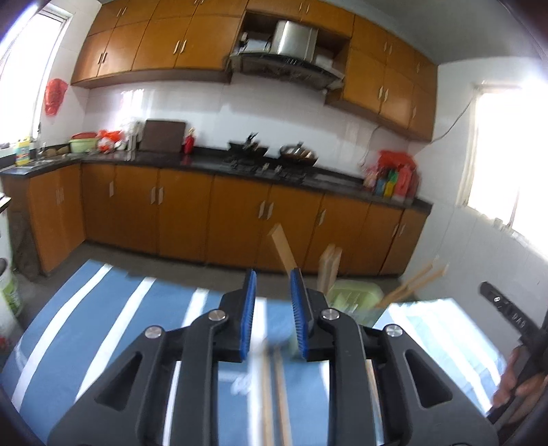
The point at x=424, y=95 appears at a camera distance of 1.4 meters.
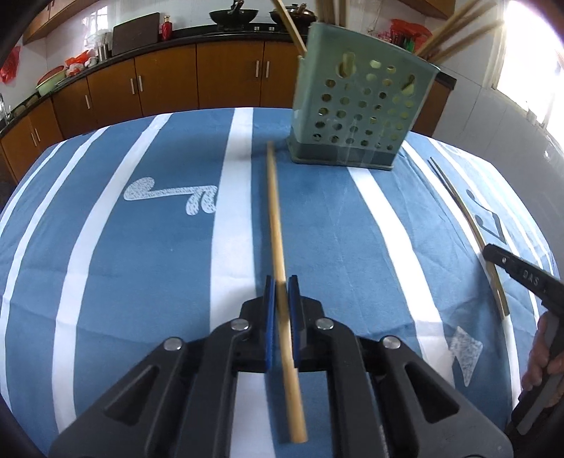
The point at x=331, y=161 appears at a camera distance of 0.2 meters.
